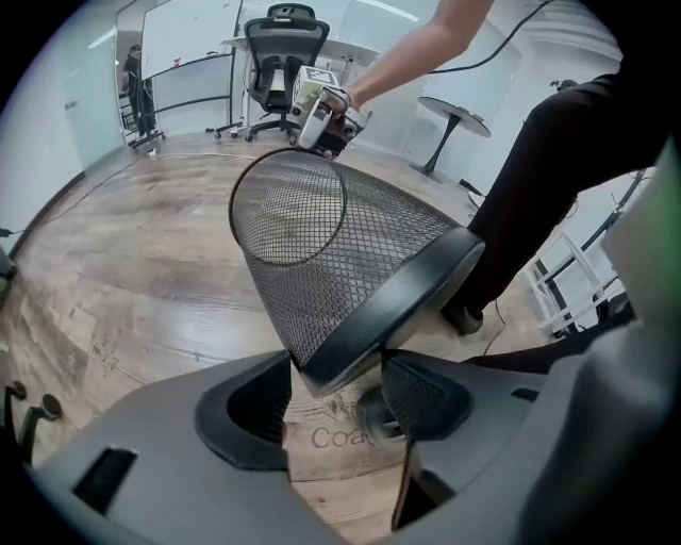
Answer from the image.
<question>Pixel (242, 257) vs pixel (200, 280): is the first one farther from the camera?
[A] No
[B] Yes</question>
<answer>B</answer>
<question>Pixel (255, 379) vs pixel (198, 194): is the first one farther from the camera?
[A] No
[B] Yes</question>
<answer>A</answer>
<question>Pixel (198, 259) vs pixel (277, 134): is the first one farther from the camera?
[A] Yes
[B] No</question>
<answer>B</answer>
